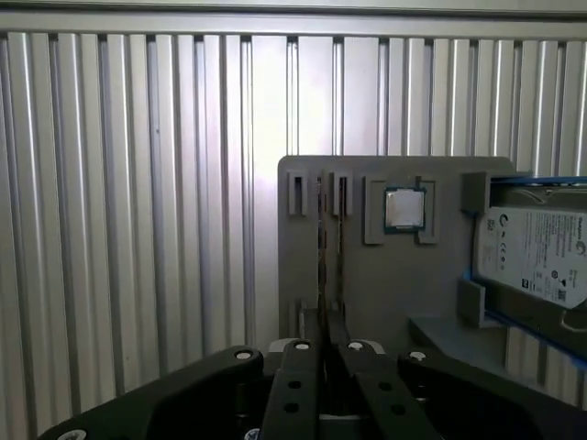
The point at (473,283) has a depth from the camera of 29.4 cm.
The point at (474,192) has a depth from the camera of 28.9 cm.
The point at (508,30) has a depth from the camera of 30.7 cm.
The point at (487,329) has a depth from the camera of 32.4 cm.
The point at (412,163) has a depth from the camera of 30.5 cm.
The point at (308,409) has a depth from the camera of 7.9 cm.
